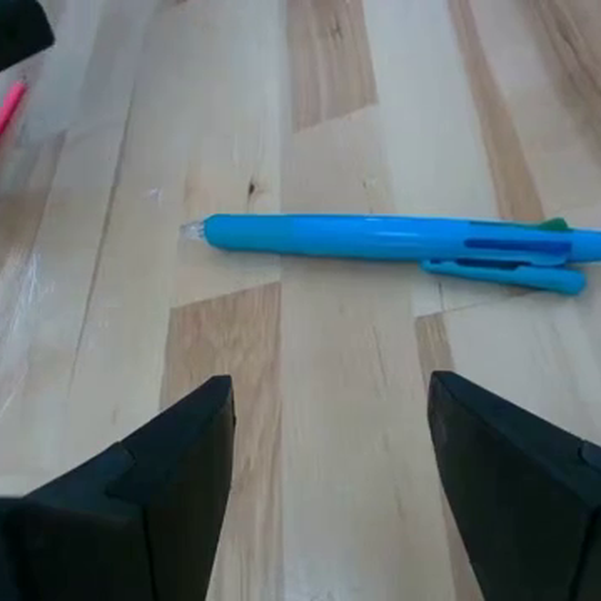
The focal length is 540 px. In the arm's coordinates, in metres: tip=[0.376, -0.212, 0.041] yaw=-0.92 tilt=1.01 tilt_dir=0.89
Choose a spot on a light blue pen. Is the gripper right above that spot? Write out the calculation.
Light blue pen: at (399, 247)
Going straight down, the gripper lands at: (387, 469)
Gap right in the image ~ 0.013 m
Gap up in the image ~ 0.064 m
Image right, in the arm's axes = (cos(yaw), sin(yaw)) = (cos(-0.92), sin(-0.92)) = (0.606, -0.796)
Image up, in the arm's axes = (-sin(yaw), cos(yaw)) = (0.796, 0.606)
Move = gap right * image right + gap up * image up = 0.013 * (0.606, -0.796) + 0.064 * (0.796, 0.606) = (0.059, 0.028) m
Goal = tip + move = (0.376, -0.212) + (0.059, 0.028) = (0.435, -0.184) m
Length of the move = sqrt(0.059**2 + 0.028**2) = 0.065 m
Lined up (within 0.02 m)? 0.065 >= 0.02, so no
